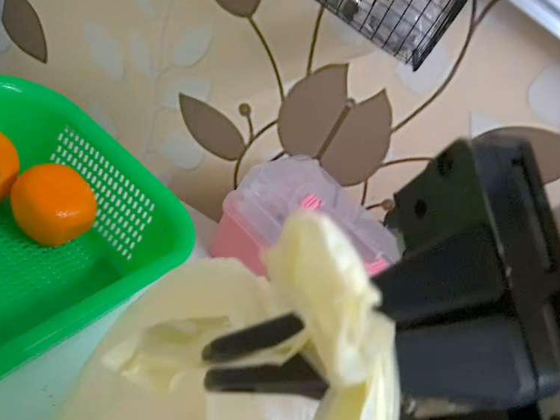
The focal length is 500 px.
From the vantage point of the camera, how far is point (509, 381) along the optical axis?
127mm

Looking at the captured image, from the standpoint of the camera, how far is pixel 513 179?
0.511 ft

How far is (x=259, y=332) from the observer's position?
0.14 m

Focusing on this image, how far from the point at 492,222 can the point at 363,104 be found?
0.53 m

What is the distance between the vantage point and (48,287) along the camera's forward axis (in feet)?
1.58

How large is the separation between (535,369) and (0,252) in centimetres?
48.9

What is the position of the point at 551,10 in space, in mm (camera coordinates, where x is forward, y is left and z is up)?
(543, -286, 192)

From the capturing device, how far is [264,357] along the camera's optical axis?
13.7 centimetres

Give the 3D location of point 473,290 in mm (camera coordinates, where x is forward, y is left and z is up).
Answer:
(138, -55, -22)

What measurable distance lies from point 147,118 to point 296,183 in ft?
0.84

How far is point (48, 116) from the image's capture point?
54.0cm

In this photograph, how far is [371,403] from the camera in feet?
0.34

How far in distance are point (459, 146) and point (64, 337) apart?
327 mm

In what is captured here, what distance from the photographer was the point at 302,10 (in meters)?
0.63

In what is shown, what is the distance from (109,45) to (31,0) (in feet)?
0.37

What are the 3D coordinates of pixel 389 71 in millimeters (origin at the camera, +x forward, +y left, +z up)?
(630, -134, 154)

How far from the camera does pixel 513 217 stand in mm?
148

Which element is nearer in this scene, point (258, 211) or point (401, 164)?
point (258, 211)

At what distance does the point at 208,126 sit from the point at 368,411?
2.090ft
